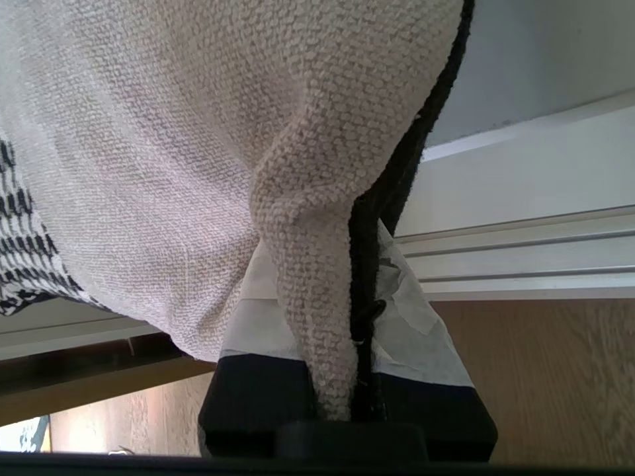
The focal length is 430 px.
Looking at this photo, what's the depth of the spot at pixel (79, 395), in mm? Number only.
672
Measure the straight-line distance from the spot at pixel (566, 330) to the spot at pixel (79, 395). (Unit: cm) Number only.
74.4
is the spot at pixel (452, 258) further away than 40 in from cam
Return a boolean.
false
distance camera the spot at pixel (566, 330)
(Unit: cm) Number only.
61.1
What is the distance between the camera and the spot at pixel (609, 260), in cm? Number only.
52.0
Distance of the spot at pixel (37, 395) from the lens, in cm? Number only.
62.9
